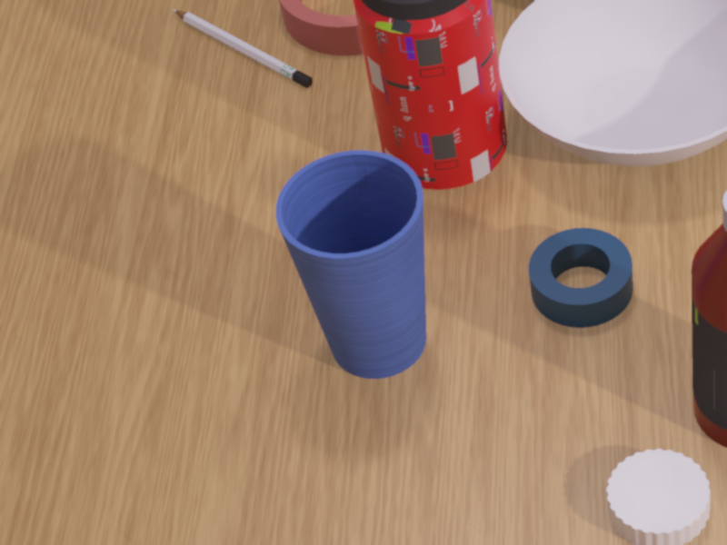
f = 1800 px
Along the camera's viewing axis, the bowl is 1085 mm out.
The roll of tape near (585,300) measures 55 mm across.
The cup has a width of 65 mm.
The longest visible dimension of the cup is 123 mm.
